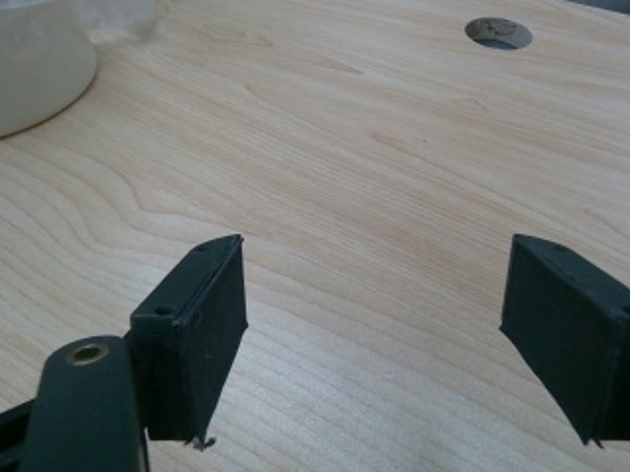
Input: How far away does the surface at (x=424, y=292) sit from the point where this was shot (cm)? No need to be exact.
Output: 18 centimeters
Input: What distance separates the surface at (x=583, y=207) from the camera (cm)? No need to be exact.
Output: 20 centimeters
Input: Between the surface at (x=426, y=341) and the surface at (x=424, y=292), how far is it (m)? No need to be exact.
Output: 0.02 meters
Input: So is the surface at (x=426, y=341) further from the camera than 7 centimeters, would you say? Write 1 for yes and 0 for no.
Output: 1
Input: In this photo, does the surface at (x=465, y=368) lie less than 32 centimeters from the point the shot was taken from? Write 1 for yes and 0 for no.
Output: 1
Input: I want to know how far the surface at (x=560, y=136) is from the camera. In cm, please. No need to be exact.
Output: 23 centimeters
